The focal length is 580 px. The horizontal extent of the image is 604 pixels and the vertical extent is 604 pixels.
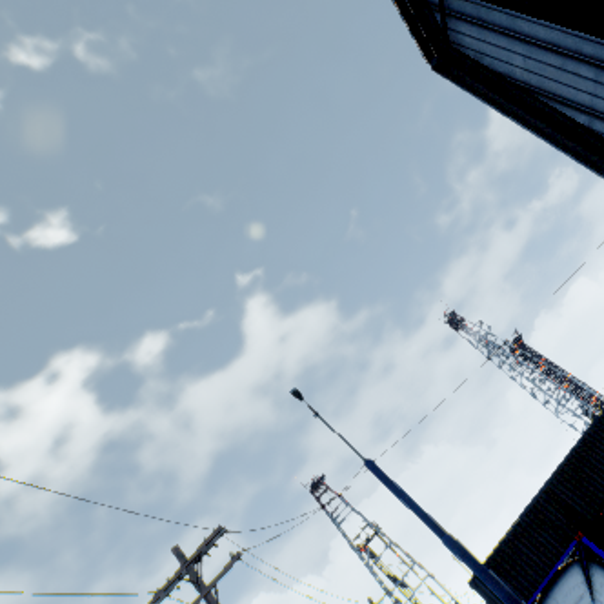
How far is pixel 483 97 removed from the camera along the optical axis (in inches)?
532

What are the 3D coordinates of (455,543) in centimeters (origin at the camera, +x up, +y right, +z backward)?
(-562, 369, -1369)

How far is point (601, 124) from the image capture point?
11.7 metres

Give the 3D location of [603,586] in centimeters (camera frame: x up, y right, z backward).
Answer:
(-737, 790, -1488)

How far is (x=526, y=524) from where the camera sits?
1136 inches

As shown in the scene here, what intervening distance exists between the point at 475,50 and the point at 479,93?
1029mm

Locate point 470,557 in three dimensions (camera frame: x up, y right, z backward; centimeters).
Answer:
(-586, 396, -1343)

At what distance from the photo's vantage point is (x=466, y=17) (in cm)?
1241

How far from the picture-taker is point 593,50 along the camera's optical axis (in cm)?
1048

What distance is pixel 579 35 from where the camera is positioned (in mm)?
10492

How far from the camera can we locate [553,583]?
1541 cm

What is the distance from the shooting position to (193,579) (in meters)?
14.7

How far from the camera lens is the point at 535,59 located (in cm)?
1178
